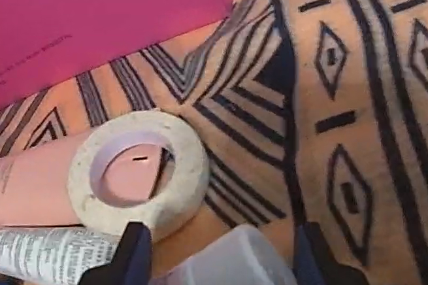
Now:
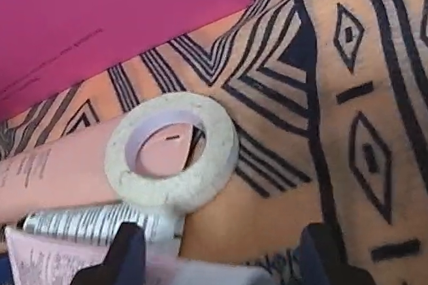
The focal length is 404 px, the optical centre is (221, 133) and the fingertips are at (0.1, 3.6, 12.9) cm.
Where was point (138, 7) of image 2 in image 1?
[109, 13]
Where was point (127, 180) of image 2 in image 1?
[90, 205]
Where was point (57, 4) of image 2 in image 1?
[25, 6]
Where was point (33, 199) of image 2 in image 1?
out of view
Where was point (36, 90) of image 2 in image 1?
[3, 93]
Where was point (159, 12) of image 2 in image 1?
[130, 19]
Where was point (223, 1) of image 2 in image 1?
[198, 10]
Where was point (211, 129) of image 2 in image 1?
[180, 153]
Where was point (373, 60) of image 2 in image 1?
[356, 87]
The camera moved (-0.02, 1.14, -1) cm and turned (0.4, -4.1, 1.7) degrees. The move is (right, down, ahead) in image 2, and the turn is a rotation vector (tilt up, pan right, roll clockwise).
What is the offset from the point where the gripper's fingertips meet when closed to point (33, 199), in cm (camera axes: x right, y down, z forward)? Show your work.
Match in image 1: out of view, so can't triangulate
Estimated depth ≈ 19.6 cm
Right of the camera ≈ -10.0 cm
Down from the camera ≈ 3.5 cm
Offset = (right, down, depth) - fingertips = (-10.0, 3.5, 19.6) - (0.1, 3.6, 12.9) = (-10.1, -0.1, 6.7) cm
If I closed now, would that point be between the fingertips? no
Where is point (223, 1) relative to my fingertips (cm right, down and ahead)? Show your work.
Match in image 1: (198, 10)
Lens distortion: too large to triangulate
Estimated depth ≈ 22.7 cm
Right of the camera ≈ 0.1 cm
Down from the camera ≈ -7.7 cm
Offset = (right, down, depth) - fingertips = (0.1, -7.7, 22.7) - (0.1, 3.6, 12.9) = (0.0, -11.3, 9.8) cm
If I closed now, would that point be between the fingertips? no
